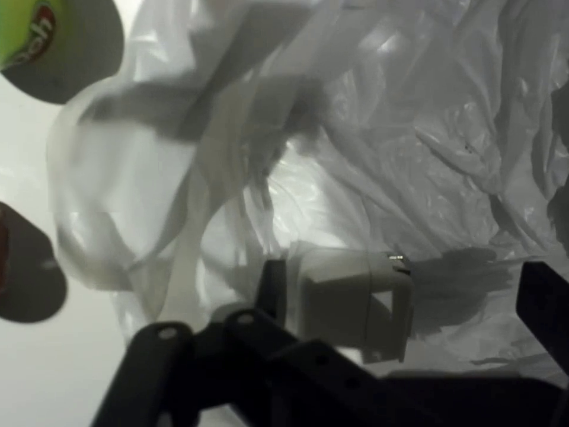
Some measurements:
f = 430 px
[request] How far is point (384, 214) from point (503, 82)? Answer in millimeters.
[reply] 66
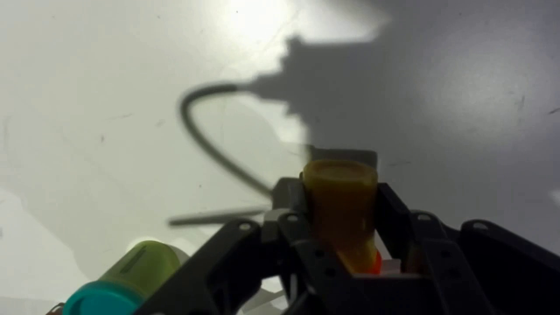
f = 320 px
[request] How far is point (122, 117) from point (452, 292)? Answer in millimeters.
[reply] 190
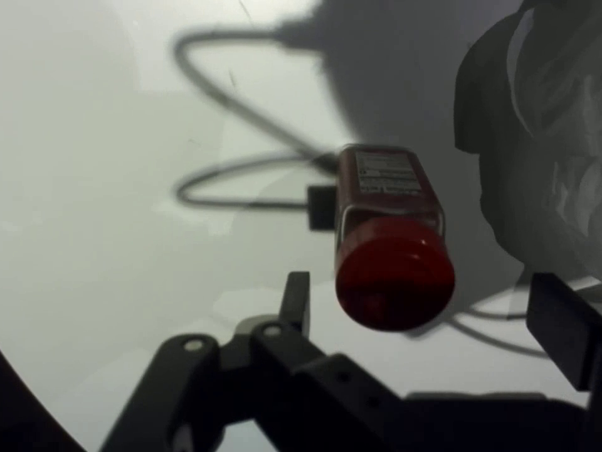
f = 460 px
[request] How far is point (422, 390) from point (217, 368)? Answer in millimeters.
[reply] 280
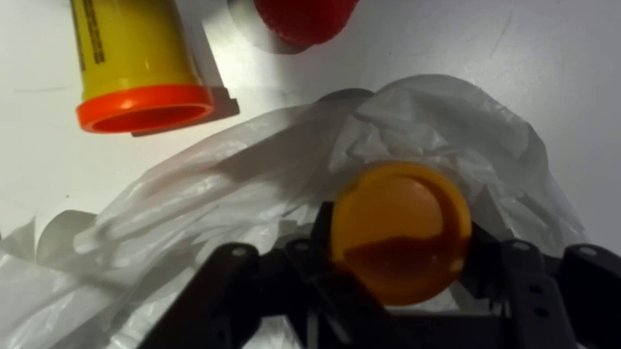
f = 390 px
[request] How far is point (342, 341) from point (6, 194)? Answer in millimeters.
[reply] 192
